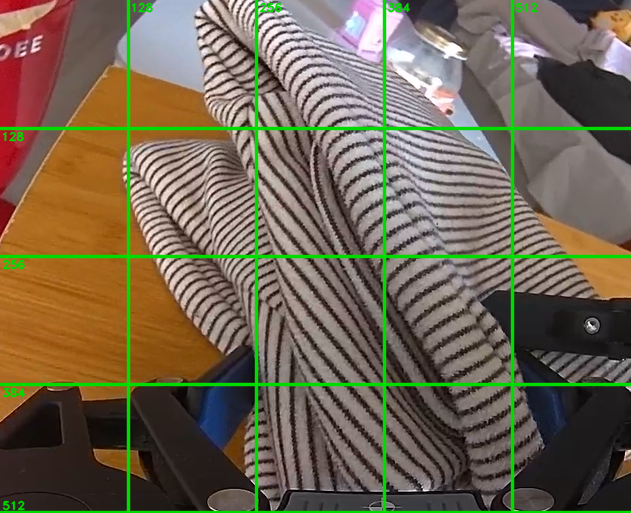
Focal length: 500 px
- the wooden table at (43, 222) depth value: 0.180 m.
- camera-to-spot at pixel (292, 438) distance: 0.122 m.
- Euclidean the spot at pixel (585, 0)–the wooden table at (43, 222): 2.789 m.
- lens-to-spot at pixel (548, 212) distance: 1.273 m.
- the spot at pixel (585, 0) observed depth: 2.108 m.
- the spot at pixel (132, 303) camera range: 0.175 m.
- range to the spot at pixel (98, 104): 0.245 m.
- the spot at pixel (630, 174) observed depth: 1.104 m.
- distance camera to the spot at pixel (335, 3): 1.091 m.
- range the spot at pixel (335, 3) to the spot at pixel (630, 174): 0.873 m.
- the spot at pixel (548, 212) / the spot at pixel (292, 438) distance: 1.331 m.
